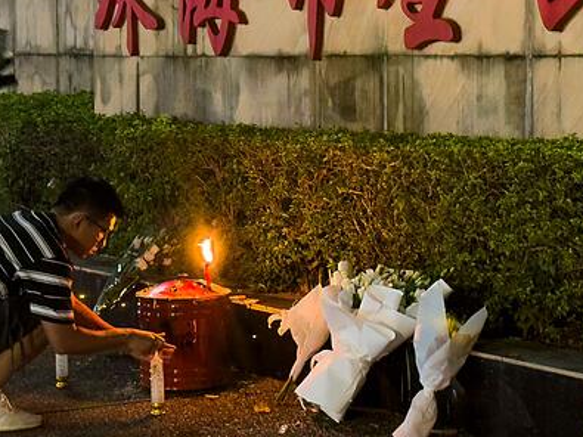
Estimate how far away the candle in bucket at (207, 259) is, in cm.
638.3
